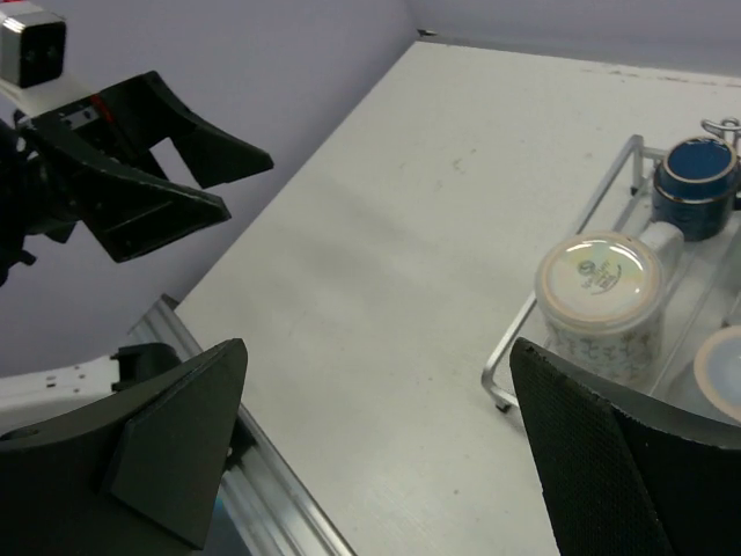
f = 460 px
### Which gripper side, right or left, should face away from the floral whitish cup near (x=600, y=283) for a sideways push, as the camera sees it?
Left.

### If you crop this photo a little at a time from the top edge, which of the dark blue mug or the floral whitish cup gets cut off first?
The dark blue mug.

